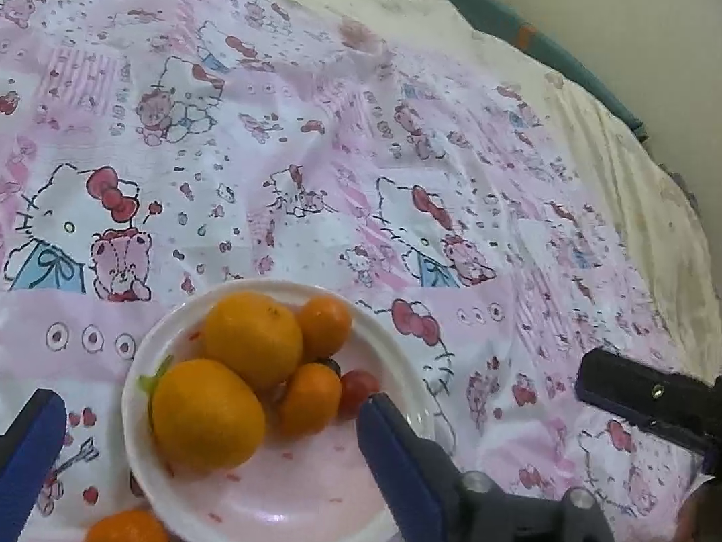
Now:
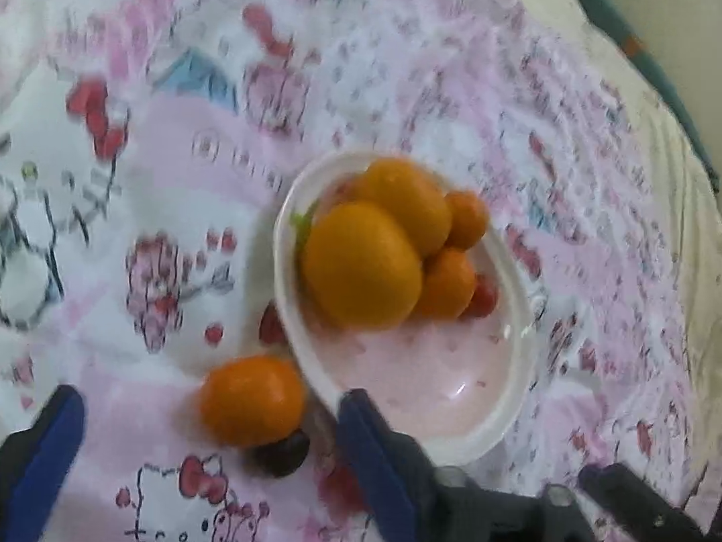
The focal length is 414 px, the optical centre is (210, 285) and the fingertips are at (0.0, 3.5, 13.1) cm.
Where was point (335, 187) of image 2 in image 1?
[187, 336]
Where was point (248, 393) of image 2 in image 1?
out of view
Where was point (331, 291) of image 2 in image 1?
[174, 446]
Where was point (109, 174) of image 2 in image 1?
out of view
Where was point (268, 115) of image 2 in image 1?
[116, 284]
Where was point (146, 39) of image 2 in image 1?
[2, 238]
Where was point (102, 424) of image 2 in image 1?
out of view
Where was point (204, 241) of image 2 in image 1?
[68, 420]
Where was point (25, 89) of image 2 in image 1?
out of view
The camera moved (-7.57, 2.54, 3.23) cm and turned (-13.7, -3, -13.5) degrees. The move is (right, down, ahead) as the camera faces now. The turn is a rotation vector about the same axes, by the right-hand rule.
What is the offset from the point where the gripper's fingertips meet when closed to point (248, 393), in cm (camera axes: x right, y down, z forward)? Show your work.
Same point in image 1: out of view, so can't triangulate
Estimated depth ≈ 15.9 cm
Right of the camera = (x - centre x) * depth / focal length = (248 - 210) * 15.9 / 414 = 1.5 cm
Down from the camera = (y - centre y) * depth / focal length = (393 - 285) * 15.9 / 414 = 4.1 cm
Offset = (right, down, depth) - fingertips = (1.5, 4.1, 15.9) - (0.0, 3.5, 13.1) = (1.5, 0.6, 2.8) cm
Between the fingers? no
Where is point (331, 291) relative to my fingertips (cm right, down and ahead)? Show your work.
Same point in image 1: (174, 446)
Lens distortion: small
Corrected for the turn = (174, 446) rotated by (13.7, 3, 13.5) degrees = (174, 331)
Shift in x = 174 - 331 = -157 px
Pixels from centre = 174 - 210 = -36 px
Depth = (focal length * move right - pixels from centre * move ahead) / shift = (414 * (-7.57) - (-36) * 3.23) / (-157) = (-3133.98 - (-116.28)) / (-157) = -3017.7 / (-157) = 19.2 cm
Right of the camera ≈ 5.8 cm
Down from the camera ≈ 0.3 cm
Offset = (right, down, depth) - fingertips = (5.8, 0.3, 19.2) - (0.0, 3.5, 13.1) = (5.8, -3.2, 6.1) cm
Between the fingers? no
